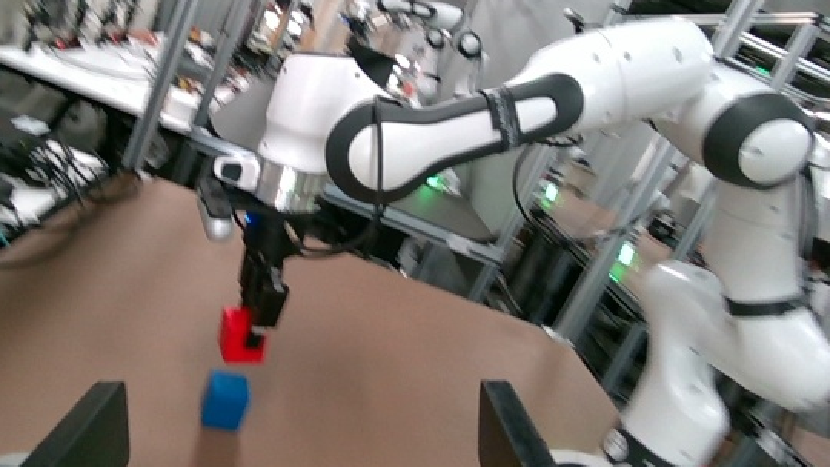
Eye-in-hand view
<question>After a horizontal flip (left swapped with right), which half of the image would the blue block located at x=226, y=392 be in, right or left?
a) left
b) right</question>
<answer>b</answer>
<question>If I push the blue block located at x=226, y=392 from its left side, will it move toward the centre or away from the centre of the photo?
a) away from the centre
b) toward the centre</question>
<answer>b</answer>
<question>In a top-to-bottom list of what's in the photo, would the blue block located at x=226, y=392 be placed after the red block located at x=237, y=318?
a) no
b) yes</question>
<answer>b</answer>
<question>With 12 o'clock as straight ahead, which is closer to the direction of the red block located at x=237, y=318 for a viewer at the camera looking where it looks: 9 o'clock or 3 o'clock?
a) 3 o'clock
b) 9 o'clock</question>
<answer>b</answer>
